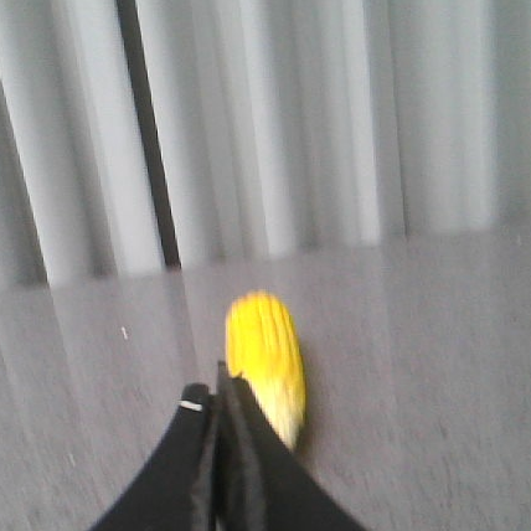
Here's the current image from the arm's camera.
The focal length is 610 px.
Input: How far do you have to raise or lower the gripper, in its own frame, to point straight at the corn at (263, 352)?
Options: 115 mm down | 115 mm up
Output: 115 mm down
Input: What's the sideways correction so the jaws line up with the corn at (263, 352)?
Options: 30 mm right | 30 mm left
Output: 30 mm right
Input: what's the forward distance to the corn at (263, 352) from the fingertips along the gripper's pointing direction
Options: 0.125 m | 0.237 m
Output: 0.237 m
